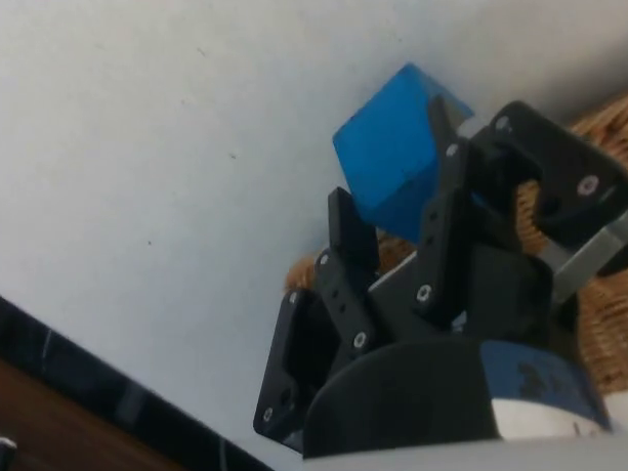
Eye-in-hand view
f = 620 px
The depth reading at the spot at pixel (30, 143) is 16.0 inches.
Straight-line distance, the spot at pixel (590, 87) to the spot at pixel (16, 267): 17.2 inches.
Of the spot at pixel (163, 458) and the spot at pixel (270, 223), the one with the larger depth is the spot at pixel (163, 458).
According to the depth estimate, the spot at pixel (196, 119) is 14.6 inches from the camera.
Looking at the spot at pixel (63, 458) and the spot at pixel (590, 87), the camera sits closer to the spot at pixel (590, 87).
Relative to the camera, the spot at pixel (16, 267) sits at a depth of 20.0 inches.
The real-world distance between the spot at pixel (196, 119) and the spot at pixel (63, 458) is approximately 27.0 inches.
